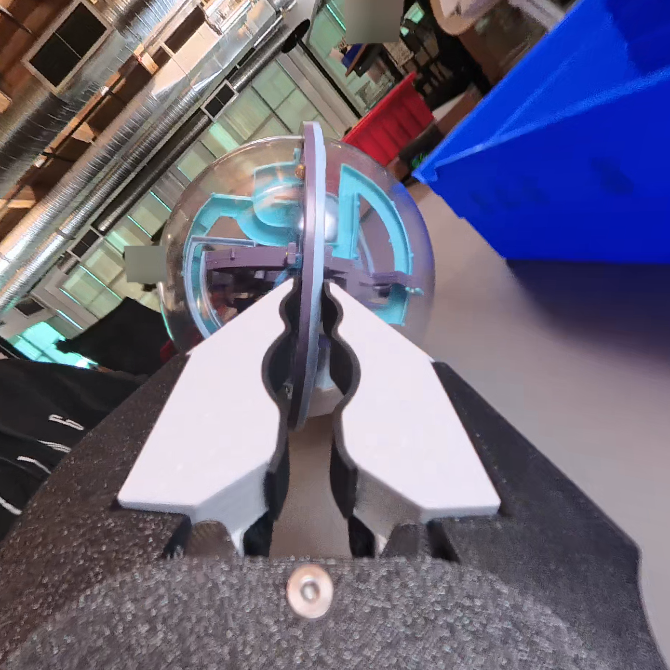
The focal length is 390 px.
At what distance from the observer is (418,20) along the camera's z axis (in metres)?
3.50

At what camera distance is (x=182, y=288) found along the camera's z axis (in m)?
0.16

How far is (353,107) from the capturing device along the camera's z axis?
4.40 m

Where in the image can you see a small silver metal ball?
(328, 224)

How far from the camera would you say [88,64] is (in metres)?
2.82

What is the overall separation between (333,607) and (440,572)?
0.01 metres

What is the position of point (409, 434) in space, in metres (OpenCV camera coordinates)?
(0.014, 0.019, 0.078)

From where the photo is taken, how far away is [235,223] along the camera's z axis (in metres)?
0.15

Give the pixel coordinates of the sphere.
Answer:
(296, 242)

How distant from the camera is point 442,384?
0.09 m

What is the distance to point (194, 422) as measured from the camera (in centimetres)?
7.7

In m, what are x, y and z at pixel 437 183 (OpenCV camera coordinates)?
(0.074, -0.113, 0.286)

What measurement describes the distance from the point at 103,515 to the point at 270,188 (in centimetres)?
12.7

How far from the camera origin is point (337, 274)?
0.499 feet
